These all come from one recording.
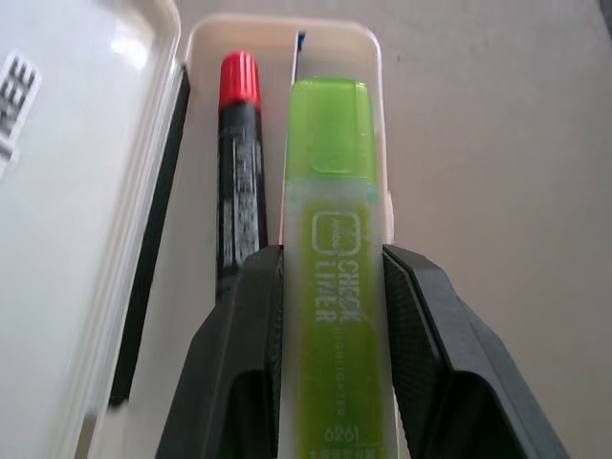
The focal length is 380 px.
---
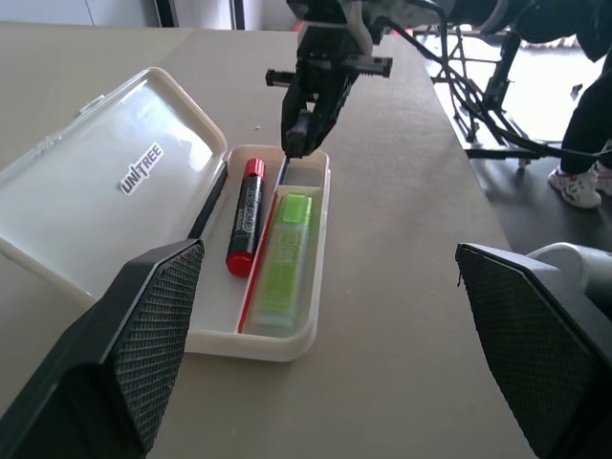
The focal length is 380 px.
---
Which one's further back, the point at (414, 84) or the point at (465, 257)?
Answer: Between the point at (414, 84) and the point at (465, 257), the more distant from the lens is the point at (414, 84).
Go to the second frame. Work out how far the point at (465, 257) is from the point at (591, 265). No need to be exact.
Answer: The direct distance between the point at (465, 257) and the point at (591, 265) works out to 34 cm.
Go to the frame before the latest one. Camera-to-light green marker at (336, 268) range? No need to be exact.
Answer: The range from the camera to the light green marker at (336, 268) is 8 cm.
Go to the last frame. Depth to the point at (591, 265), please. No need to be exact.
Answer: Seen from the camera, the point at (591, 265) lies at a depth of 35 cm.
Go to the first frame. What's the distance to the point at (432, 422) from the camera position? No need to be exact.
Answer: From where the picture was taken, the point at (432, 422) is about 6 cm away.
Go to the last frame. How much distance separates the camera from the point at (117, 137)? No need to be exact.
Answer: Measured from the camera, the point at (117, 137) is 24 cm away.
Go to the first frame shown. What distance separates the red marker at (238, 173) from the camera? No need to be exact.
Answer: The red marker at (238, 173) sits 13 cm from the camera.
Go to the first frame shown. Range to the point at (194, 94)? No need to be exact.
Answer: In camera coordinates, the point at (194, 94) has a depth of 16 cm.
